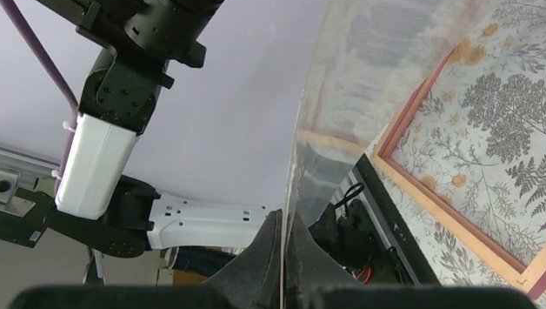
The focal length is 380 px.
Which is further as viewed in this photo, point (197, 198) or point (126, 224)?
point (197, 198)

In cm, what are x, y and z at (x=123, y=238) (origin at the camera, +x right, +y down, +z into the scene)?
(-18.8, 10.5, 47.4)

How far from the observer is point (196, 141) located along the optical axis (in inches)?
31.30

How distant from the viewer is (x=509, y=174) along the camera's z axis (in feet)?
1.372

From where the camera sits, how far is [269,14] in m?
0.675

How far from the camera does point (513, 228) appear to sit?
0.392 m

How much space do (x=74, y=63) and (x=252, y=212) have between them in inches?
17.08

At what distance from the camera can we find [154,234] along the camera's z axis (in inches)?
18.85

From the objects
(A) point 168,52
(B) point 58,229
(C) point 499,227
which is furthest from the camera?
(B) point 58,229

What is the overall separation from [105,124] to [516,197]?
1.421ft

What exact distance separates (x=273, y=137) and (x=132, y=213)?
1.289 feet

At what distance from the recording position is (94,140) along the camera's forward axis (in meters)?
0.368

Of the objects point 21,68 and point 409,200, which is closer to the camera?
point 409,200

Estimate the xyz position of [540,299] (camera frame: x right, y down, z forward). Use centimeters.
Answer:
(25.8, 14.0, 34.4)

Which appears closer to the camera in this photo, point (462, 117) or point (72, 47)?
point (462, 117)

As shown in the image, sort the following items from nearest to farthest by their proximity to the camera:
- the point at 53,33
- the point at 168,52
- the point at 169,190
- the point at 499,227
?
1. the point at 168,52
2. the point at 499,227
3. the point at 53,33
4. the point at 169,190

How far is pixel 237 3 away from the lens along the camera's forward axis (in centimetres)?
65.8

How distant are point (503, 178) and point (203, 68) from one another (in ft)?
1.727

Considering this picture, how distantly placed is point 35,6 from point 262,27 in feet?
1.205

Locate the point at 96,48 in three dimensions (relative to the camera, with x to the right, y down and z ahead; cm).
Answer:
(-30.6, -18.3, 66.9)

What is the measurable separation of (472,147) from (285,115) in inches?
15.56

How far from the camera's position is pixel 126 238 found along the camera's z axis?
18.69 inches

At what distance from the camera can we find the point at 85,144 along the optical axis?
0.372 m
